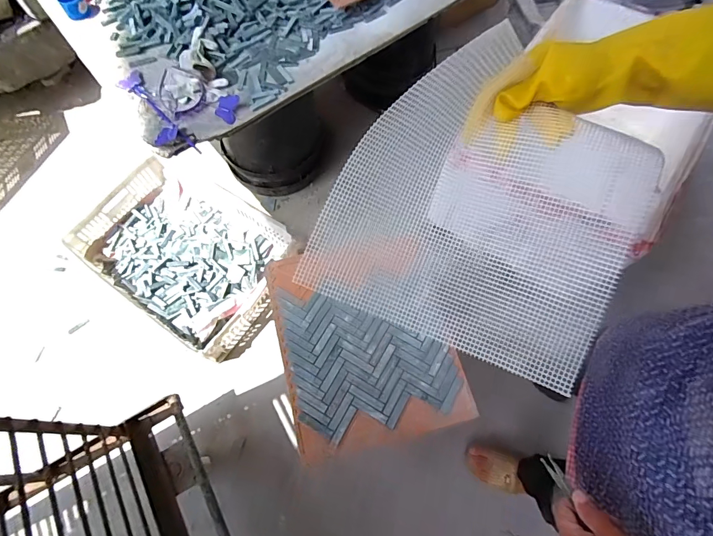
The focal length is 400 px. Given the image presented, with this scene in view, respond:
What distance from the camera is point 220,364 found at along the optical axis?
44.82 inches

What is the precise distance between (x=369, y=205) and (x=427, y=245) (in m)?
0.075

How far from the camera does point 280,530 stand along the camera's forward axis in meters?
0.936

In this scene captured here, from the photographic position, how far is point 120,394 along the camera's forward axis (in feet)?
3.567

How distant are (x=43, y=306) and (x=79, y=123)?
0.644 metres

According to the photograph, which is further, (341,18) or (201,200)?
(201,200)

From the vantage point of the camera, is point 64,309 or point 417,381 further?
point 64,309

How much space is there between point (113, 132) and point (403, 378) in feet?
4.068

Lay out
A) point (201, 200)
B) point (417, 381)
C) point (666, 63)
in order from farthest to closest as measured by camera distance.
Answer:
point (201, 200) > point (417, 381) > point (666, 63)

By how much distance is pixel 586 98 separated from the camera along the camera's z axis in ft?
1.258

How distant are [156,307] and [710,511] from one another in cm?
110.7

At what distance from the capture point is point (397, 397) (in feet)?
2.225

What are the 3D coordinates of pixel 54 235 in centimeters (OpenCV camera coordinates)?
(-91.7, -9.9, 117.0)

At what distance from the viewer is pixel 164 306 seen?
1.064m

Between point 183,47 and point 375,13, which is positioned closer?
point 183,47

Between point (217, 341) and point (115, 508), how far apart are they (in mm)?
395

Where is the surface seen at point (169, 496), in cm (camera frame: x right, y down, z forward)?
(-41.3, 50.3, 86.9)

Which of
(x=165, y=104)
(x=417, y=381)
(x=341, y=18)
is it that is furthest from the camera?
(x=341, y=18)

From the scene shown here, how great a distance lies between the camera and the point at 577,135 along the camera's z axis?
0.389m

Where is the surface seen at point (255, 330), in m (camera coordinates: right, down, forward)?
(-0.299, 0.182, 1.160)

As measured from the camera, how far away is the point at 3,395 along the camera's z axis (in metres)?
0.936

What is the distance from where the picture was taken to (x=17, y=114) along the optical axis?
4.259 ft

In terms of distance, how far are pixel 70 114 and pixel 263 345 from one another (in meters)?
1.048
